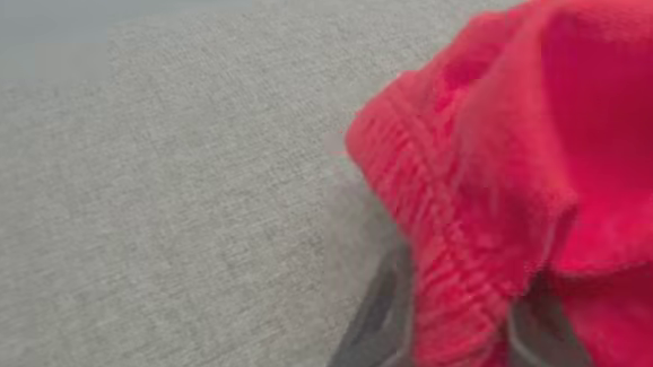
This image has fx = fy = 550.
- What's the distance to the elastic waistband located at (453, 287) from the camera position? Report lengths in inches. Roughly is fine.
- 4 inches
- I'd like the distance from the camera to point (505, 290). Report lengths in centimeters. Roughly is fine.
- 8 centimeters
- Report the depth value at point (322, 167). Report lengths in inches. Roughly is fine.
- 6 inches
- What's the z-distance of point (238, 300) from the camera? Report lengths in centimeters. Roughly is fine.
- 13 centimeters
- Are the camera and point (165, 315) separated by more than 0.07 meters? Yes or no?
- yes
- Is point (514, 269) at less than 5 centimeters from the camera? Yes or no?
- no
